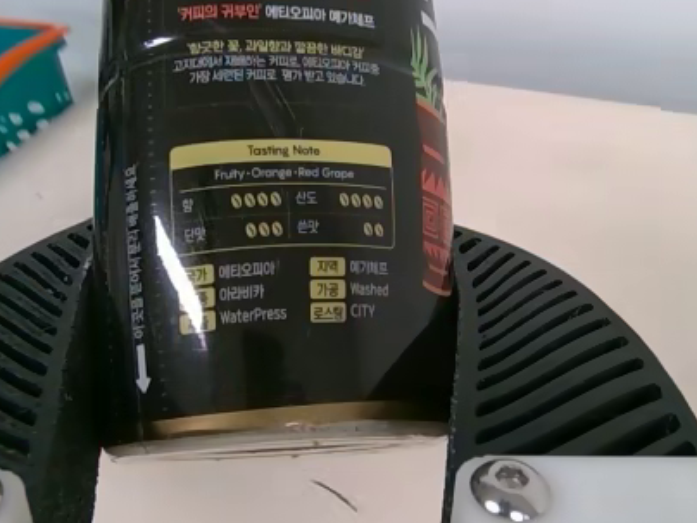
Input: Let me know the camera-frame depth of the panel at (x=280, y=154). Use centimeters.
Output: ~9.4 cm
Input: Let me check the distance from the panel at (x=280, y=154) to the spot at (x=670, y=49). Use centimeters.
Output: ~44.6 cm
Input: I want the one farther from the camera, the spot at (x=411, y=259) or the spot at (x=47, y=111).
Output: the spot at (x=47, y=111)
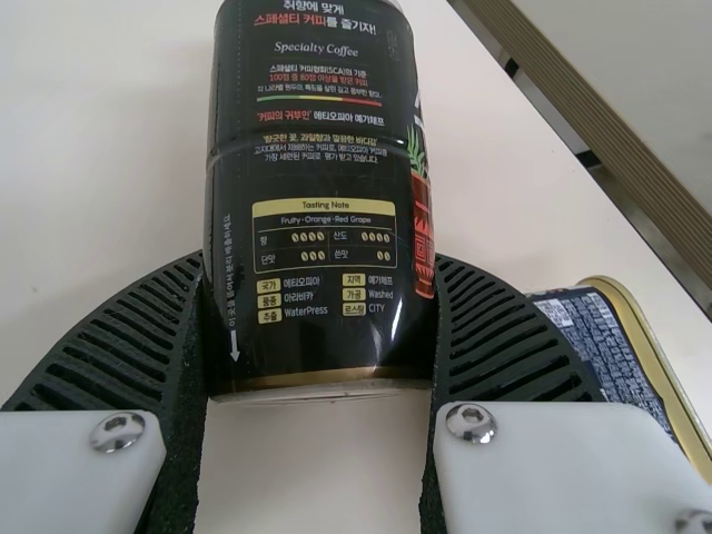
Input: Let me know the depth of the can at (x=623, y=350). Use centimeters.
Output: ~13.7 cm
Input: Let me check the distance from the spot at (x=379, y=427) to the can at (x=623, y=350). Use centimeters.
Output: ~8.7 cm
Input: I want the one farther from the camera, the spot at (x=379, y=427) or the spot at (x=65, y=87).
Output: the spot at (x=65, y=87)
